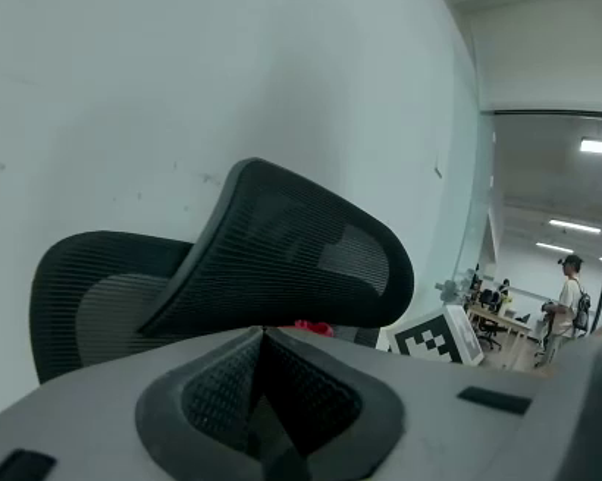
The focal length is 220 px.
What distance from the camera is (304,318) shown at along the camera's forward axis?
0.897 feet

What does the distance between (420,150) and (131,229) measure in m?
0.786

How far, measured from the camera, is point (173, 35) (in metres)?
0.187

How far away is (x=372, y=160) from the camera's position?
1.611 ft

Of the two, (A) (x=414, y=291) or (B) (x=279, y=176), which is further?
(A) (x=414, y=291)

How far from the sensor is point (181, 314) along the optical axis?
130 mm

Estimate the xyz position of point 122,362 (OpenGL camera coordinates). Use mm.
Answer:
(-64, -48, -61)

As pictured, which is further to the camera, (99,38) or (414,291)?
(414,291)

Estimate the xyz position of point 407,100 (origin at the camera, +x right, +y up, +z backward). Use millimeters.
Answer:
(327, 398, -561)

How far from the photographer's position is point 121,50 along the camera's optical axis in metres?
0.154

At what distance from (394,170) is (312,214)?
0.425m

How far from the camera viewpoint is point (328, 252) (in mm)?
264

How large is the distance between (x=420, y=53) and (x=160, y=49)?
84.4 centimetres

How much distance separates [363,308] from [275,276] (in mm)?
180

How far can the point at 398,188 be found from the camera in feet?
1.940

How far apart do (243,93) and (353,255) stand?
276 millimetres

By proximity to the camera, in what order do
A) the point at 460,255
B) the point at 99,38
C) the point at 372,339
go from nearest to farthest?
the point at 99,38, the point at 372,339, the point at 460,255

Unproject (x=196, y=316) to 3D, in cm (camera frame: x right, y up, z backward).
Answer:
(-7.4, -5.7, -14.6)

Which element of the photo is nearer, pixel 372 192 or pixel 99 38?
pixel 99 38

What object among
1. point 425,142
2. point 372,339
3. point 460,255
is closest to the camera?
point 372,339

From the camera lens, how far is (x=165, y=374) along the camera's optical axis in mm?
61

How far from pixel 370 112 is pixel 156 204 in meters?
0.480

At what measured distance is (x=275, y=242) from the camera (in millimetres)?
193
